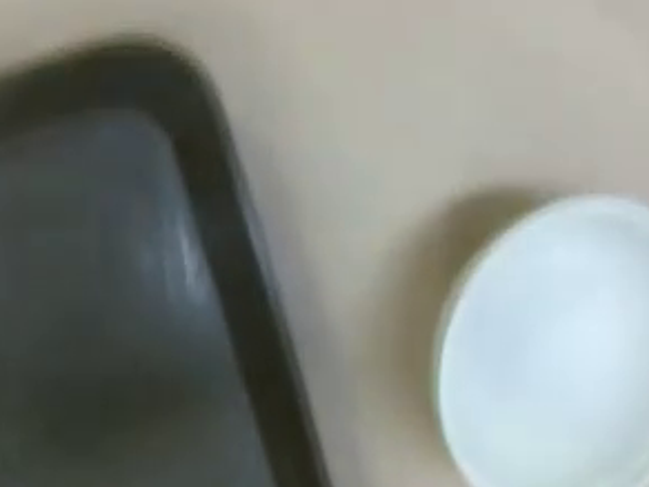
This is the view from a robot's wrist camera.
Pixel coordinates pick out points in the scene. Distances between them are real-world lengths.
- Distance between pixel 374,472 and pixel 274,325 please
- 8.5 cm
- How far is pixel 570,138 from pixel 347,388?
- 13.2 cm
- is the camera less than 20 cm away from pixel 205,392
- no
